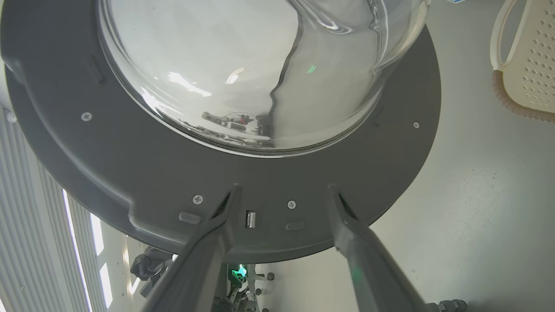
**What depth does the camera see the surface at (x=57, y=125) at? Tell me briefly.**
It's 13.5 cm away.

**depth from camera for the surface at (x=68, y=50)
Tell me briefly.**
14.3 cm or so.

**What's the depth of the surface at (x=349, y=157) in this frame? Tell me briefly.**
About 17.6 cm.

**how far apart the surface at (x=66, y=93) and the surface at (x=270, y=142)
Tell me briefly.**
Around 14.6 cm.

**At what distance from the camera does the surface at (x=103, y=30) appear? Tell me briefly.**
Close to 14.5 cm.

